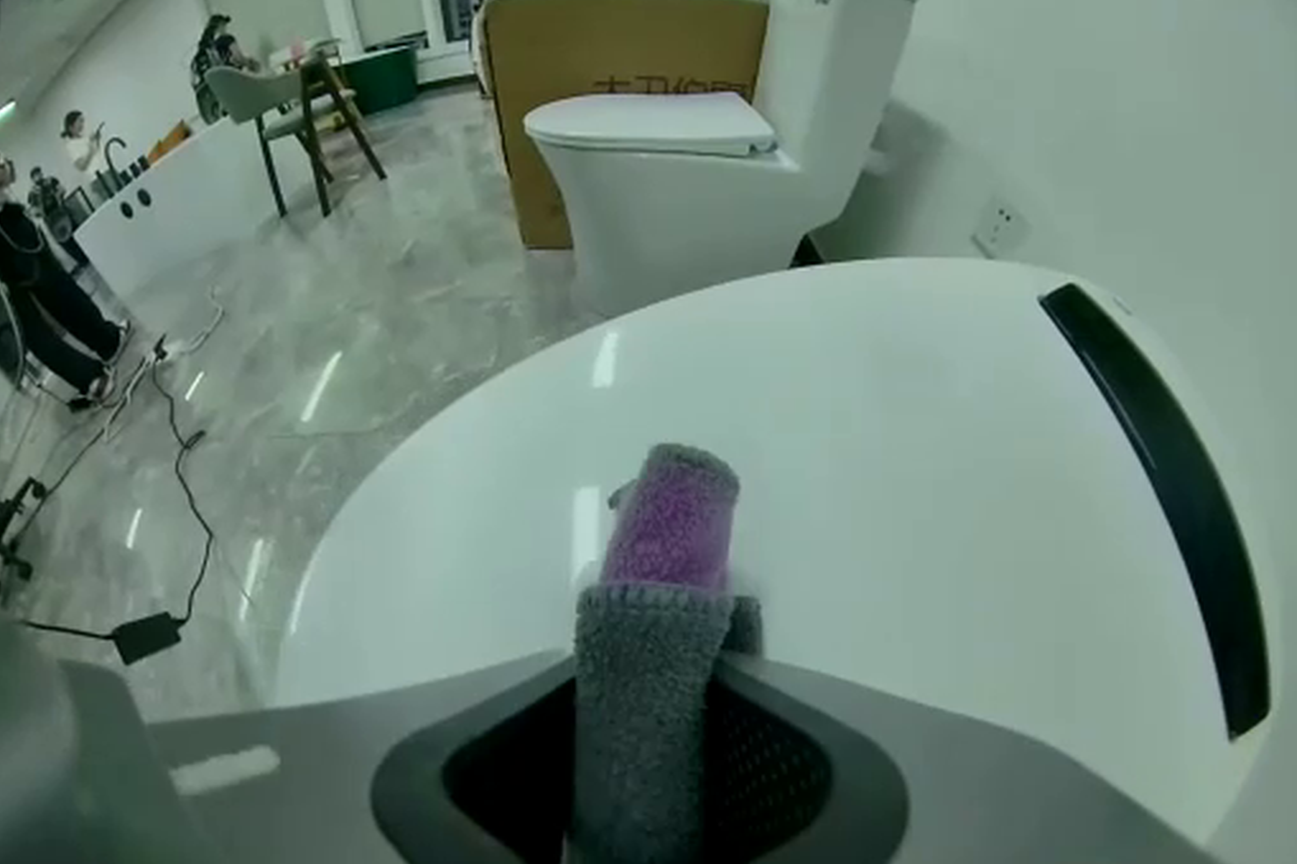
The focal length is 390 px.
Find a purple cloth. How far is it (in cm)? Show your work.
Location: (673, 536)
Edge pixels: (623, 511), (729, 526)
Span in pixels = √((729 - 623)² + (526 - 511)²) = 107 px
Real span ≈ 2.7 cm
Depth = focal length · real span / span in pixels = 390 · 2.7 / 107 = 9.8 cm
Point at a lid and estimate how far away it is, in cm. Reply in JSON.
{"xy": [651, 123], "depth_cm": 53.2}
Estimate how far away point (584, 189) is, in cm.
60.8
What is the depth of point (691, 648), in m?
0.081
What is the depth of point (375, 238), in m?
1.105
